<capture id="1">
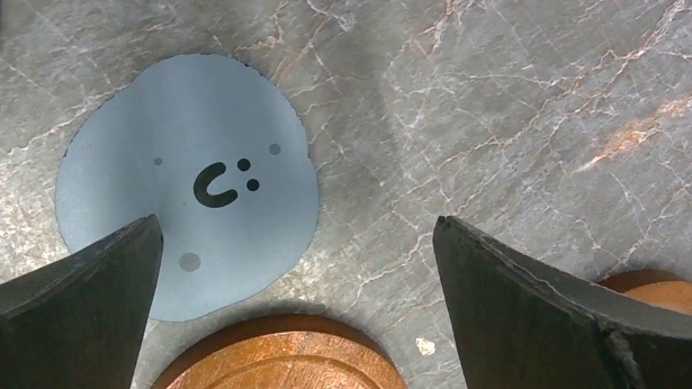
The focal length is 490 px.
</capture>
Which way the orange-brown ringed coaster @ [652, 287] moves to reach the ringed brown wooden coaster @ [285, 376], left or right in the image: left.
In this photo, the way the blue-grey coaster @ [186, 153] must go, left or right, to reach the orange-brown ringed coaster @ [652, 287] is right.
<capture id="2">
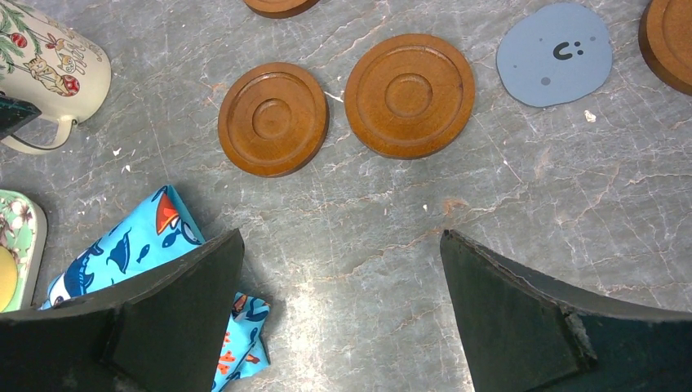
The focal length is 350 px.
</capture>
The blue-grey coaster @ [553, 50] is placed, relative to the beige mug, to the right in this shot.
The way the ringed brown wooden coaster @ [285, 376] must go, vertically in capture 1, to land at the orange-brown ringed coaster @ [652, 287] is up.
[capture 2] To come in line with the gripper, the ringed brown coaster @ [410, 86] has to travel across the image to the left.
